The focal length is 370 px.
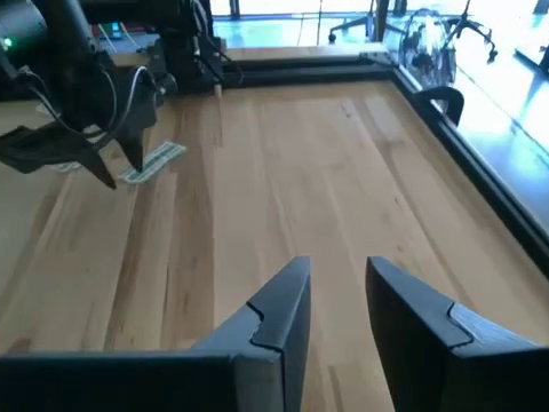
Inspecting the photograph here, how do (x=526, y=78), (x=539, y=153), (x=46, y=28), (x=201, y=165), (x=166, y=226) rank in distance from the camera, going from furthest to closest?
(x=526, y=78) > (x=539, y=153) > (x=201, y=165) > (x=166, y=226) > (x=46, y=28)

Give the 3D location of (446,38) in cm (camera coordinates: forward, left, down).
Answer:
(246.7, -119.2, -116.2)

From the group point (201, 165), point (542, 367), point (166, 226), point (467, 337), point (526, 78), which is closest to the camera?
point (542, 367)

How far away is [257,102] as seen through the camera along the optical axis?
0.607 meters

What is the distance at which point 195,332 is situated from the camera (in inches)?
12.50

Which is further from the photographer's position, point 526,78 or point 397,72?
point 526,78

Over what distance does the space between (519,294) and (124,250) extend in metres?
0.387

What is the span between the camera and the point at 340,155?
1.630 feet

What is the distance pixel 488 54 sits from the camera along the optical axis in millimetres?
2906

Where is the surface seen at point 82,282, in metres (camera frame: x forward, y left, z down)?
(0.359, 0.176, 0.070)

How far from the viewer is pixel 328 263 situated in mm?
364

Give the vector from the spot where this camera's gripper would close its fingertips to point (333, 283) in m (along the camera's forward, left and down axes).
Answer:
(0.239, -0.036, 0.054)

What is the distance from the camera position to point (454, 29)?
2.967 m

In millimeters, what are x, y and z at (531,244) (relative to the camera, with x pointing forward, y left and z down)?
(360, -265, 40)

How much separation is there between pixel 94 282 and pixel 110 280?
0.015 metres

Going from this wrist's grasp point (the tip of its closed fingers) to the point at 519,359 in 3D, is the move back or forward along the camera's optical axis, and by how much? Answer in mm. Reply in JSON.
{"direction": "back", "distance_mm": 69}

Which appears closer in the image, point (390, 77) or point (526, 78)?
point (390, 77)

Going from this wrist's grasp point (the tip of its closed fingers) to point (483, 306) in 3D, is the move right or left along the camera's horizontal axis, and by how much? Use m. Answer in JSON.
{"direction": "right", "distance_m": 0.170}

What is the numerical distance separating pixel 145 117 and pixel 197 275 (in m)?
0.159

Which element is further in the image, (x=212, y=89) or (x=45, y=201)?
(x=212, y=89)

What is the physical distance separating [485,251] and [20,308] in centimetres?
44.3

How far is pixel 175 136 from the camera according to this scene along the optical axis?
0.537 metres

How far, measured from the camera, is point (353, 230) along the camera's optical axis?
0.395m

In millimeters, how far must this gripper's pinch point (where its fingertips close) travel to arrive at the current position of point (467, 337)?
51

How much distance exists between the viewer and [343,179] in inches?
18.10

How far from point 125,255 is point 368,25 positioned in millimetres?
3216

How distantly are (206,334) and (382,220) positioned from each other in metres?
0.219
